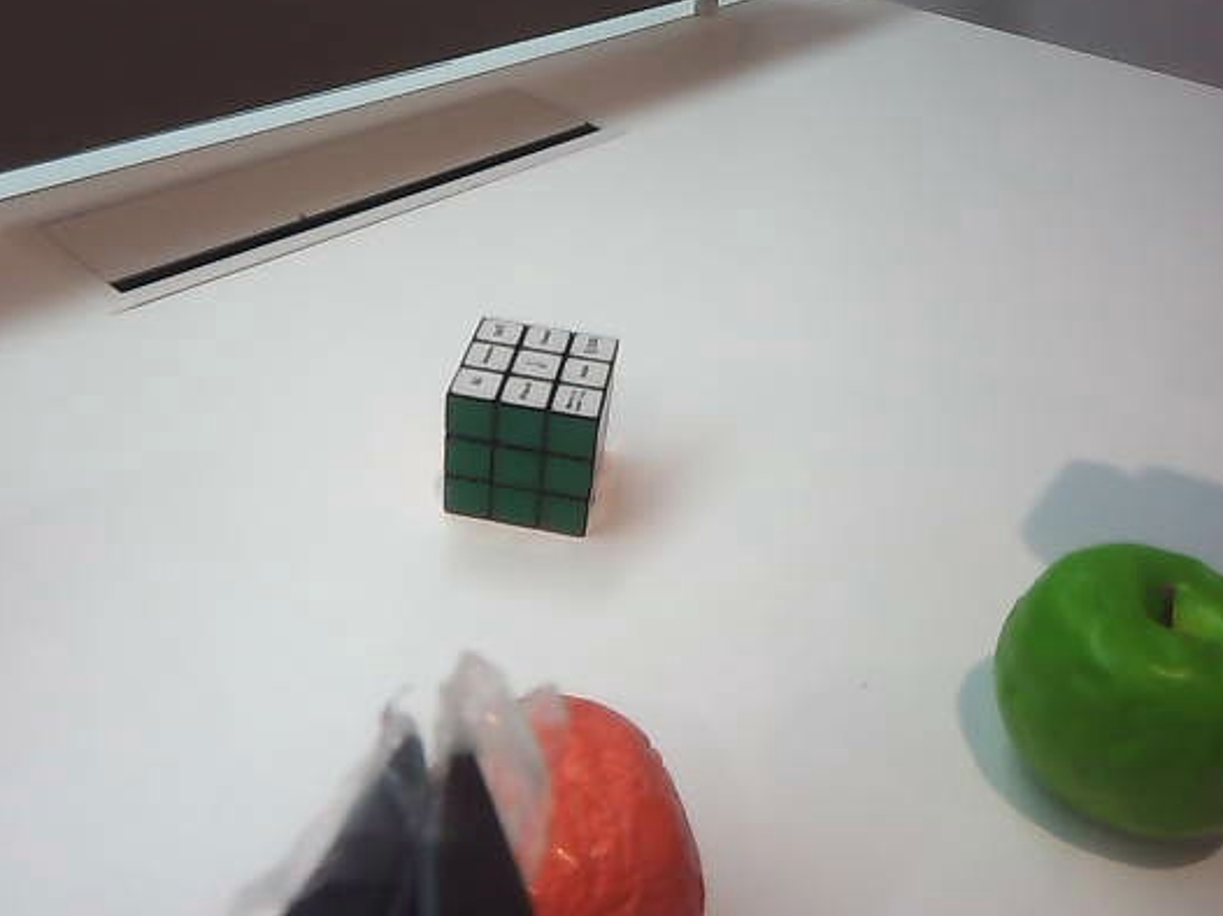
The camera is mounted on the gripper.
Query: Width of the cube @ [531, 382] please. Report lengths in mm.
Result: roughly 58 mm
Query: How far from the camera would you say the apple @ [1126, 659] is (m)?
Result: Estimated at 0.285 m.
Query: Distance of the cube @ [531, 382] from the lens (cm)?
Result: About 39.1 cm.
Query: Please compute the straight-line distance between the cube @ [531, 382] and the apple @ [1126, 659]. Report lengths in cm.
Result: About 20.5 cm.
